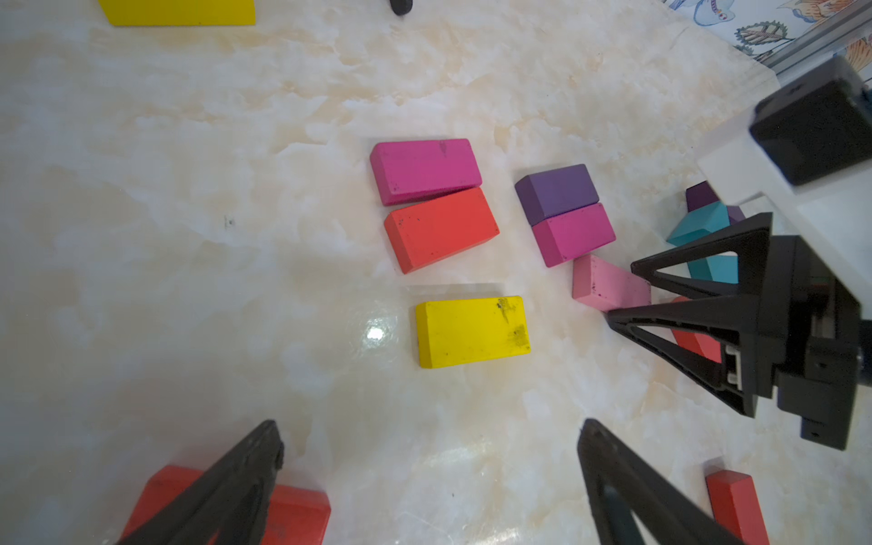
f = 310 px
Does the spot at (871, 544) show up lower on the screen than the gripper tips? yep
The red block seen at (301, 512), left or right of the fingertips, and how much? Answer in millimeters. 47 millimeters left
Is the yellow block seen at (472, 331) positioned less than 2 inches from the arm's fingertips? nope
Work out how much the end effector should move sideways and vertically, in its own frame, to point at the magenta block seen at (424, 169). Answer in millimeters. 4 millimeters left and 56 millimeters up
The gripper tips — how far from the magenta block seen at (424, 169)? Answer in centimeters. 12 centimeters
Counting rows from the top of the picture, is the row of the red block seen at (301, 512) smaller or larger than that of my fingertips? larger
